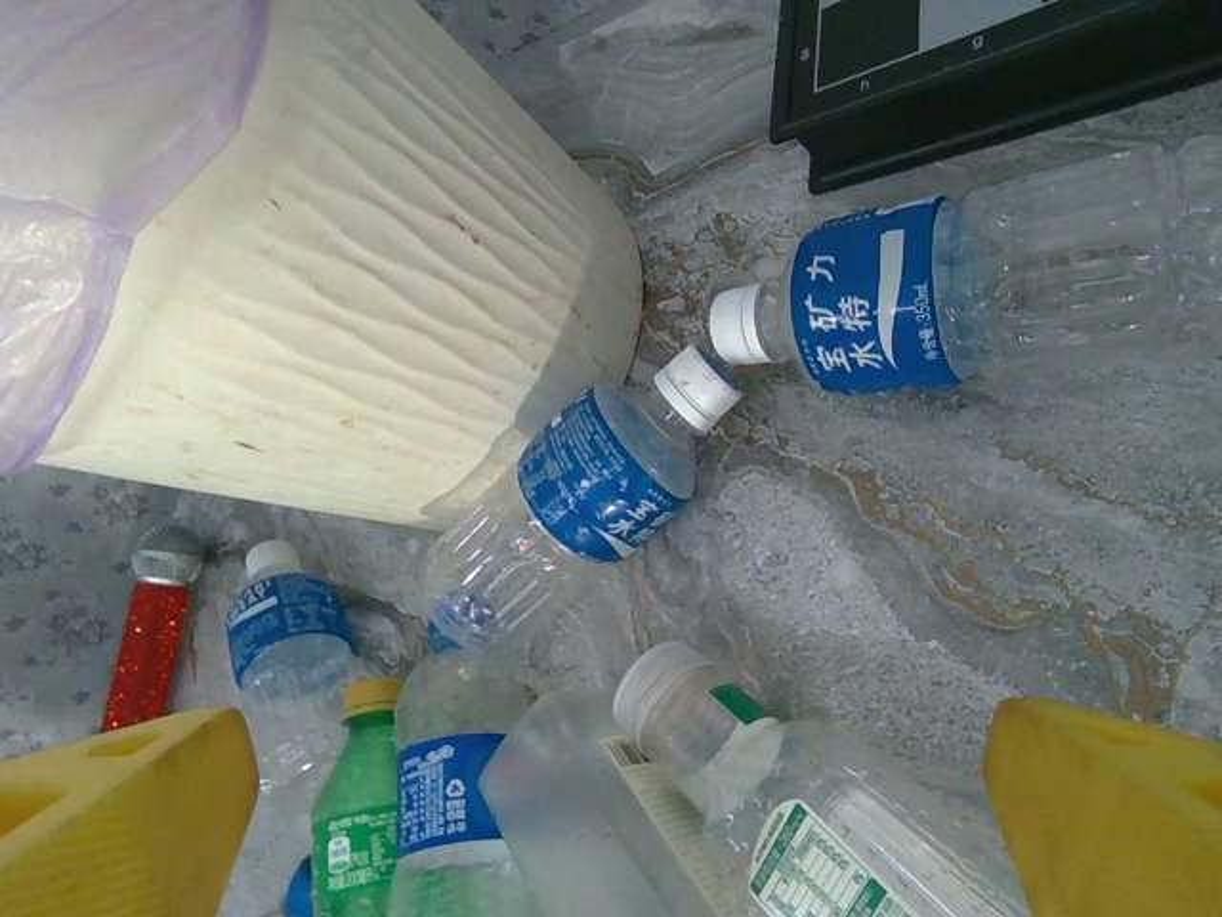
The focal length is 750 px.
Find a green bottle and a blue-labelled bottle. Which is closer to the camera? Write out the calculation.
Green bottle: at (358, 801), depth ~ 32.9 cm
Blue-labelled bottle: at (604, 476), depth ~ 28.7 cm
Comparison: 28.7 < 32.9
Answer: blue-labelled bottle
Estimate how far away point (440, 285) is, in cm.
27.5
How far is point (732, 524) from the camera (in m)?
0.31
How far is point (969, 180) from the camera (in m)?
0.29
